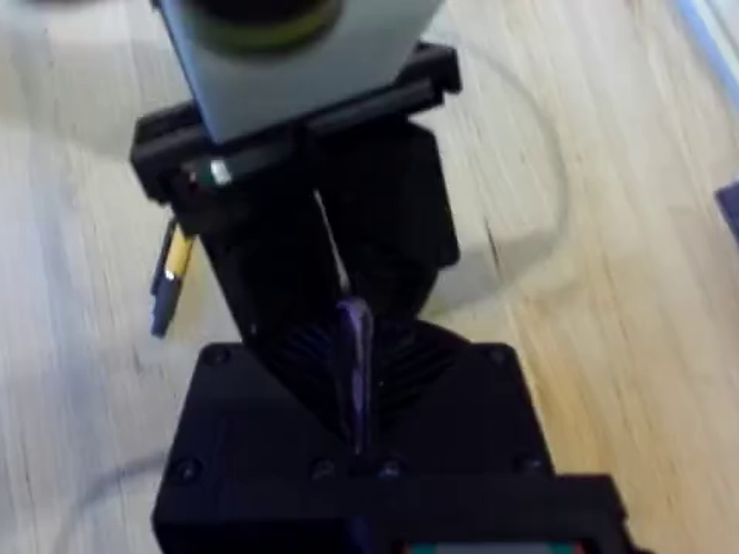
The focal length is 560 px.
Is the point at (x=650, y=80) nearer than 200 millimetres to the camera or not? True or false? false
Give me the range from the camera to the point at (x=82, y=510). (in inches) 11.2 inches
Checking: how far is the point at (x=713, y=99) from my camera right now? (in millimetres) 373 millimetres
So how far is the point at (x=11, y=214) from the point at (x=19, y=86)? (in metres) 0.076 metres
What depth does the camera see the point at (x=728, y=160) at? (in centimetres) 36.6 centimetres
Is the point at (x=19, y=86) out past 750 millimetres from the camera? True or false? false
